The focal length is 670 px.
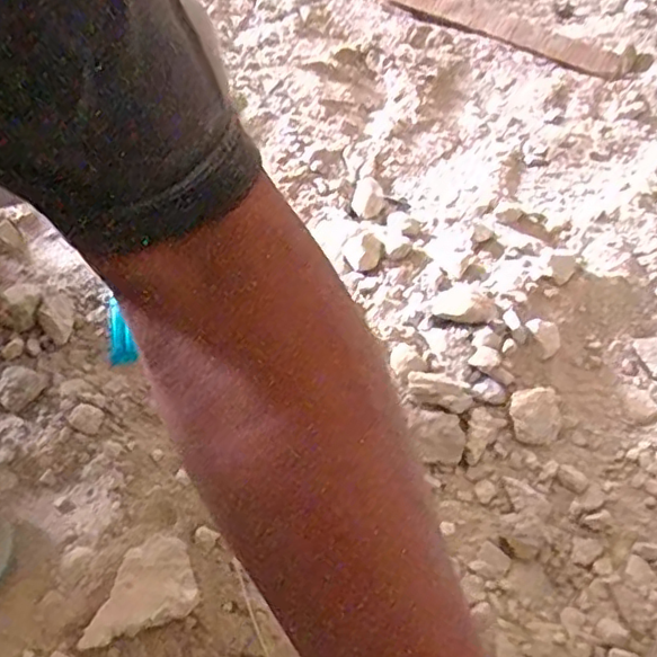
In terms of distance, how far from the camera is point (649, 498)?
486mm

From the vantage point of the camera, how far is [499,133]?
2.379 feet

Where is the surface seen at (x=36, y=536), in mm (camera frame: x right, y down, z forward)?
(-209, 150, 483)

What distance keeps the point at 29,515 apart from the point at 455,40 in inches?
27.41

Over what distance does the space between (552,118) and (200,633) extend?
62.1cm

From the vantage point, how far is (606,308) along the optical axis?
1.886 ft

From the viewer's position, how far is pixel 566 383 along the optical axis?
544 millimetres

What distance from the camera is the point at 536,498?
485 millimetres

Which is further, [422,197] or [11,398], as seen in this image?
[422,197]

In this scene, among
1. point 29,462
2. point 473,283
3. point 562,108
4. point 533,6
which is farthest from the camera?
point 533,6

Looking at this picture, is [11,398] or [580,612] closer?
[580,612]

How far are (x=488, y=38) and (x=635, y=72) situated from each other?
176 millimetres

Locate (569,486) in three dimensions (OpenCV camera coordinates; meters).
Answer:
(0.177, 0.116, 0.494)

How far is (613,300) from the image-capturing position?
22.94 inches

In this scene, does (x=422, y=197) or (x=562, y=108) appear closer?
(x=422, y=197)

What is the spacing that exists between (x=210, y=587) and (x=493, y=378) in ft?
0.855

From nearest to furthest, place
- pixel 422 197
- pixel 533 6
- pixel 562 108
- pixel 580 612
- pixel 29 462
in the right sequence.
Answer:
1. pixel 580 612
2. pixel 29 462
3. pixel 422 197
4. pixel 562 108
5. pixel 533 6

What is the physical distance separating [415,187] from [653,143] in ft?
0.867

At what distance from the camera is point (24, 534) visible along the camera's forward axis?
0.484m

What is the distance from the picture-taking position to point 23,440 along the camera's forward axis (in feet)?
1.701

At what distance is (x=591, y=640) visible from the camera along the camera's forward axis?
436 millimetres

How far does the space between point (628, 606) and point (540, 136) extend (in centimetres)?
47.7

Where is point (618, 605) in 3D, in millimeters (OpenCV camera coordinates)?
(194, 186, 451)
